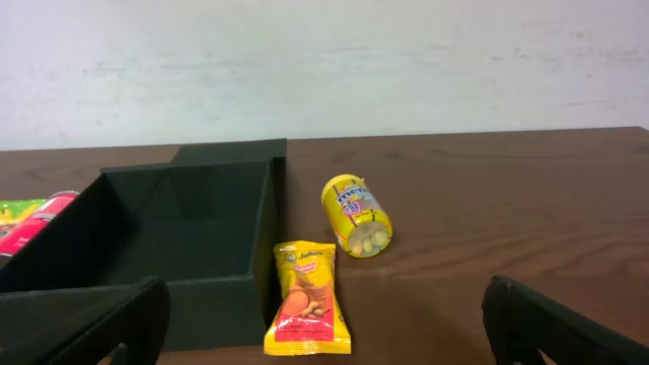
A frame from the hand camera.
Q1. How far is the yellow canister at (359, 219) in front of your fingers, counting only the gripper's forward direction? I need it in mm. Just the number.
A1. 198

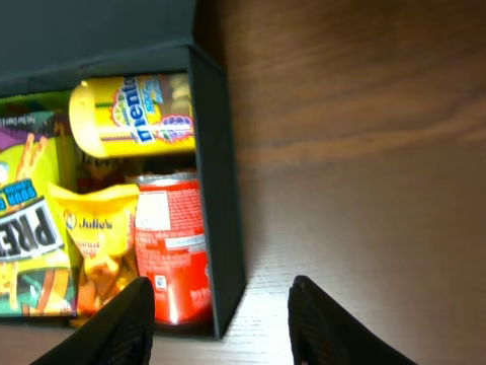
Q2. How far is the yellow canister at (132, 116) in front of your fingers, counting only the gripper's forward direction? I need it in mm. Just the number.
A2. 144

